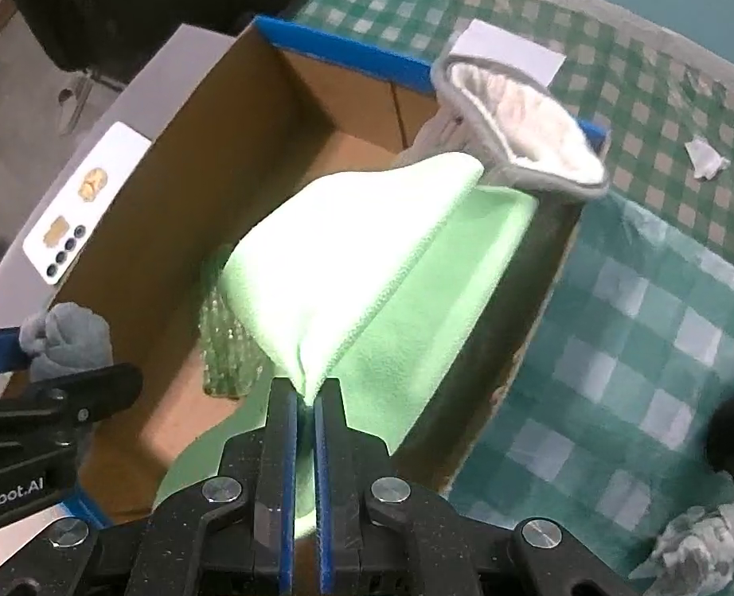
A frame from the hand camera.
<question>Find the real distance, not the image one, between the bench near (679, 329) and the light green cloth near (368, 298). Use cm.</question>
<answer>26.2 cm</answer>
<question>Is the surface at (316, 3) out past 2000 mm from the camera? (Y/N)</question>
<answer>N</answer>
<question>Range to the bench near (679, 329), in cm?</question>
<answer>28.1 cm</answer>
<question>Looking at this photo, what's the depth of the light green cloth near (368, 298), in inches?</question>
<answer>5.0 in</answer>
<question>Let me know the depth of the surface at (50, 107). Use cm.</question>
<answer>149.7 cm</answer>
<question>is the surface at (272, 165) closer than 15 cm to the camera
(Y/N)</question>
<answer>N</answer>
